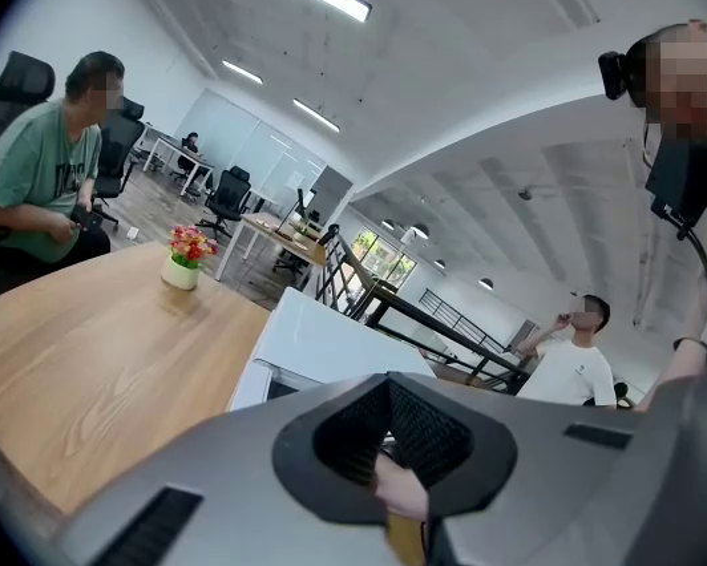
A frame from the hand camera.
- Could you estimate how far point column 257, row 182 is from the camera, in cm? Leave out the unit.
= 423
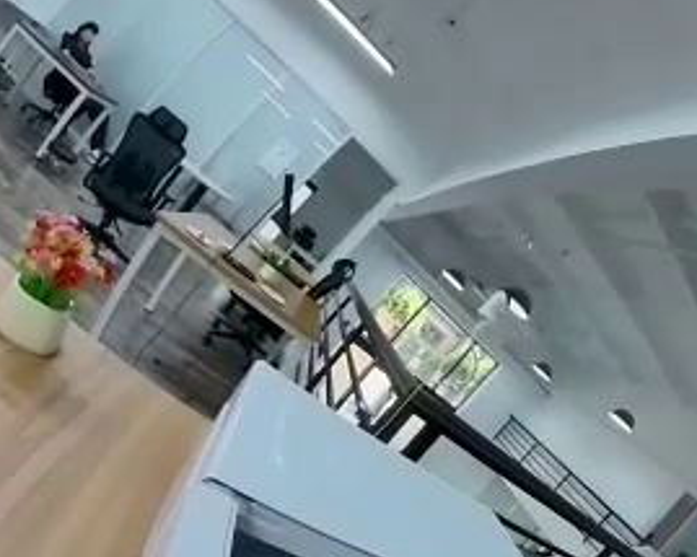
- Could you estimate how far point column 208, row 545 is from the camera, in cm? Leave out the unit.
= 19
